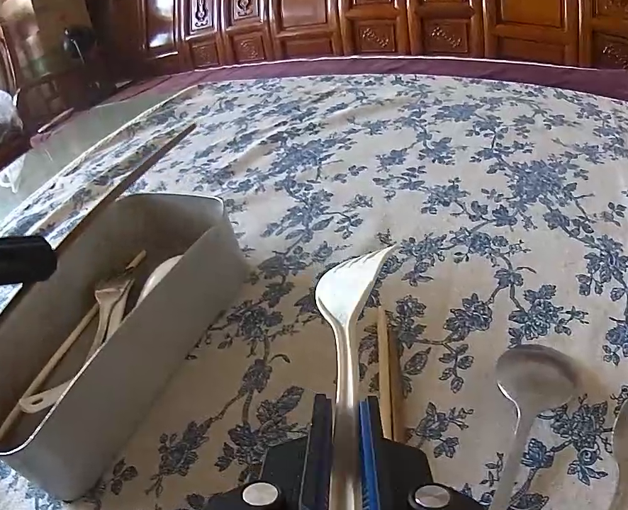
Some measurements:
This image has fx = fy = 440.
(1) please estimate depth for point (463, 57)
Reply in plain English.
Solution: Point (463, 57) appears at a camera distance of 108.5 cm.
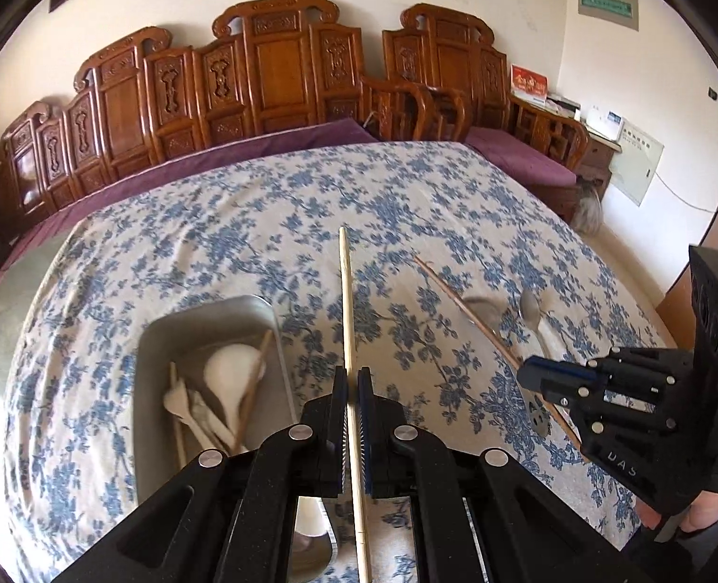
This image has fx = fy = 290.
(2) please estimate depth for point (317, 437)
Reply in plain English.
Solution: Point (317, 437) appears at a camera distance of 7.8 cm.
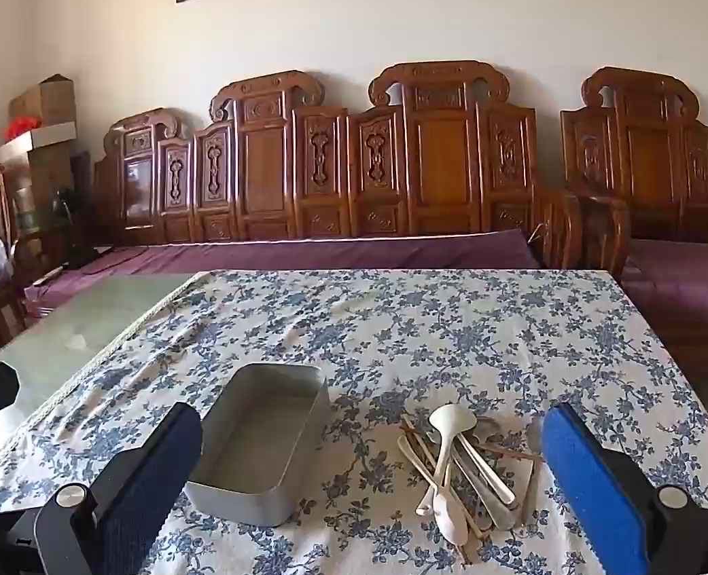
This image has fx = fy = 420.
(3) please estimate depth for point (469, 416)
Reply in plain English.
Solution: Point (469, 416) appears at a camera distance of 44.7 cm.
